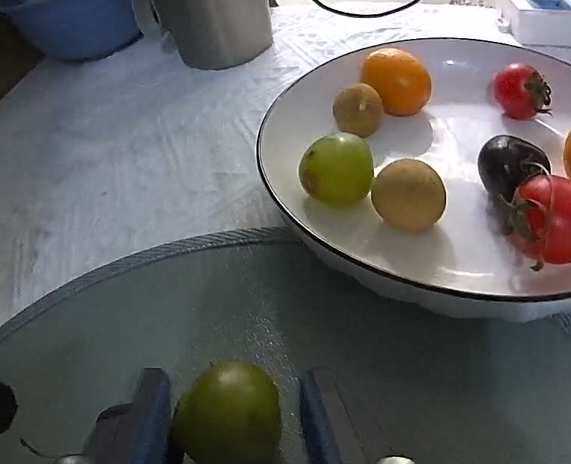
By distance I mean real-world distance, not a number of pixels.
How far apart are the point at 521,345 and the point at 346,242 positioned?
71mm

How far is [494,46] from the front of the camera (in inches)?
8.56

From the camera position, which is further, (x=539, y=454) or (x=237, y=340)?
(x=237, y=340)

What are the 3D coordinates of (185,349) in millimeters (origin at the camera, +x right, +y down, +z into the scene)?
(-35, 41, 155)

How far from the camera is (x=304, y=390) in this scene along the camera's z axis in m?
0.108

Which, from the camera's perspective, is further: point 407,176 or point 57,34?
point 57,34

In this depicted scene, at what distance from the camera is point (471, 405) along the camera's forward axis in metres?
0.124

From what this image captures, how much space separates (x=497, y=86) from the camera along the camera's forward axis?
0.665ft

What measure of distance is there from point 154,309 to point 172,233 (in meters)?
0.042

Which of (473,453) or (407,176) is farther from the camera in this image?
(407,176)

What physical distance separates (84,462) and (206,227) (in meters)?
0.137

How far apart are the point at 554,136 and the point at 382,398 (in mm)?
153

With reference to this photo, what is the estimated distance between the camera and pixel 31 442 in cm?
13.5

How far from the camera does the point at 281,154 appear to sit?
183mm

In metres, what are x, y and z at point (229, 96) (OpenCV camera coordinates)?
(-0.034, -0.085, 0.277)

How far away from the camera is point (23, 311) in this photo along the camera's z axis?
0.180m

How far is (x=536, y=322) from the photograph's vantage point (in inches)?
5.42

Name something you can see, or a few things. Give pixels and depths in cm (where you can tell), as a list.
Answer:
- round grey-green glass mat [502,370]
- round green tomato [229,427]: 10.6 cm
